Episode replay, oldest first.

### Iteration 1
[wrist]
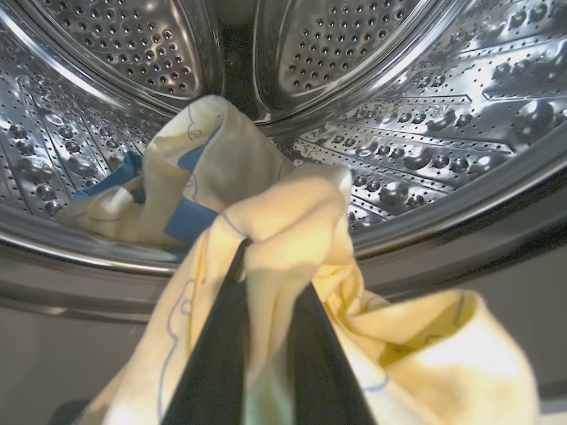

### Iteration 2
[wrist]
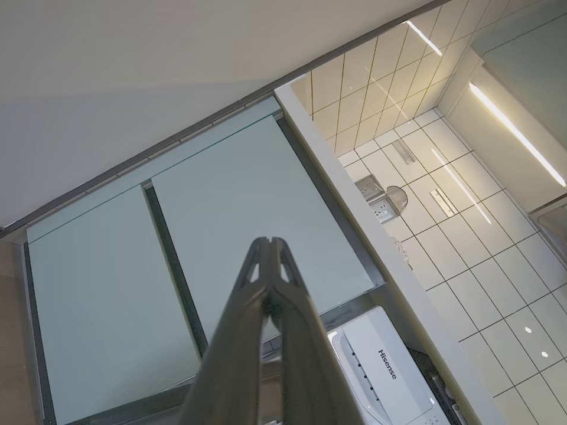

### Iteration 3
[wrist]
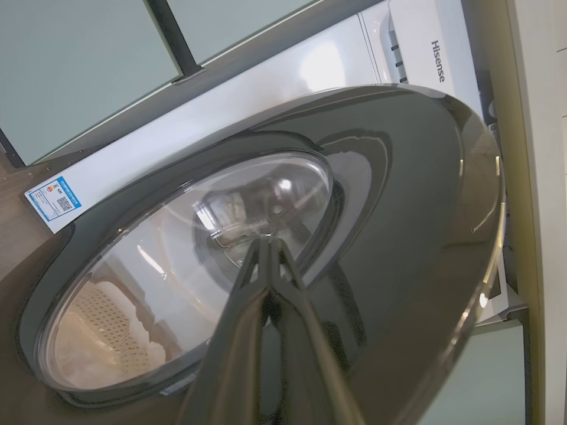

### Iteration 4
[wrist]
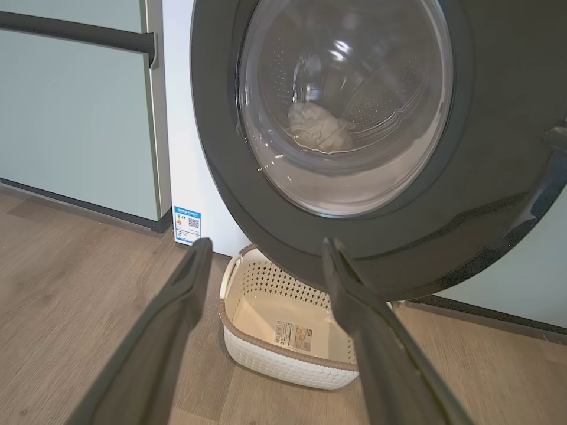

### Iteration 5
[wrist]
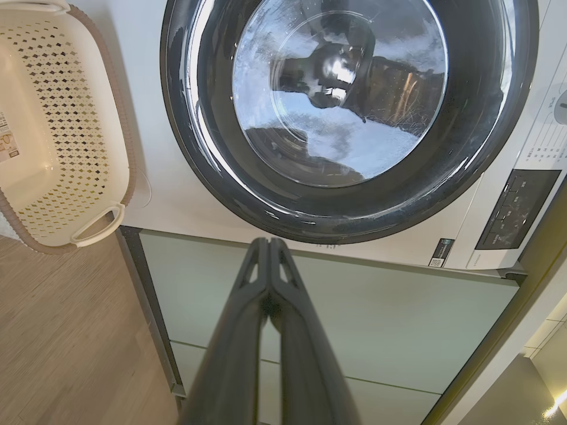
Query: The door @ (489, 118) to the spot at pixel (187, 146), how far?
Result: 0.437 m.
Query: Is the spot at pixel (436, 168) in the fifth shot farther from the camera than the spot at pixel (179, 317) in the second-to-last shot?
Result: Yes.
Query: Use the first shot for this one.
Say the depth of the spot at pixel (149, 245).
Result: 0.188 m.
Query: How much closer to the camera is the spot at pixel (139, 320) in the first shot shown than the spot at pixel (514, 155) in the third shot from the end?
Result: 0.259 m.
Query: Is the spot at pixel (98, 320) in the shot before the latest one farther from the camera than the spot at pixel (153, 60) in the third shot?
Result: Yes.
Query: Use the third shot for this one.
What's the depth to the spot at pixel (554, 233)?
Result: 0.405 m.
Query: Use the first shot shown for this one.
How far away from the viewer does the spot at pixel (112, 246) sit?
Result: 0.175 m.
